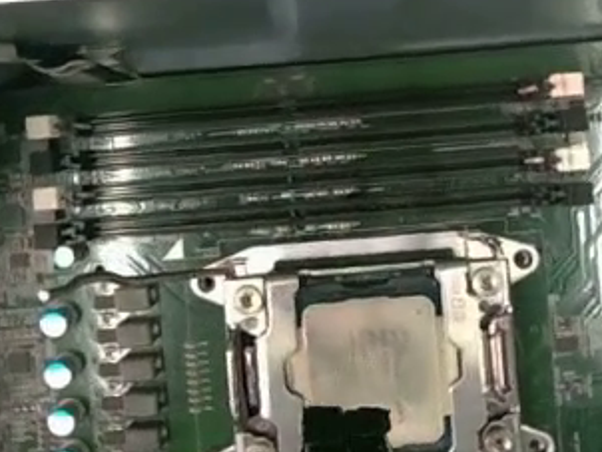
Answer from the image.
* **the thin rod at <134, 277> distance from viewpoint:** 0.238 meters
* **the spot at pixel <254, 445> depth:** 0.239 meters
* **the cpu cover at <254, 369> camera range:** 0.236 meters
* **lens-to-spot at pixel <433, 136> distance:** 0.232 meters
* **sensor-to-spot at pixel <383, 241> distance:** 0.236 meters
